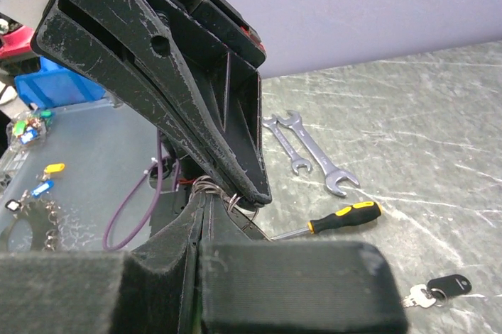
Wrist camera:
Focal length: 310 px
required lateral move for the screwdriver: right
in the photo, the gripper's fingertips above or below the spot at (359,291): above
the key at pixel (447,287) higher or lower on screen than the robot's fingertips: lower
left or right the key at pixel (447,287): right
